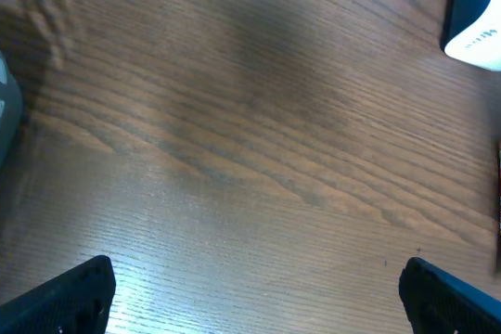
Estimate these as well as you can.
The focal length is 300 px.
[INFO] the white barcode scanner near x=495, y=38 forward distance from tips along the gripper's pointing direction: 23.3 centimetres
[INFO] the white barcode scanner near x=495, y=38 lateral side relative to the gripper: Right
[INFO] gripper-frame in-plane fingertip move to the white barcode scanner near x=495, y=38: Right: 22.4 centimetres; up: 5.8 centimetres
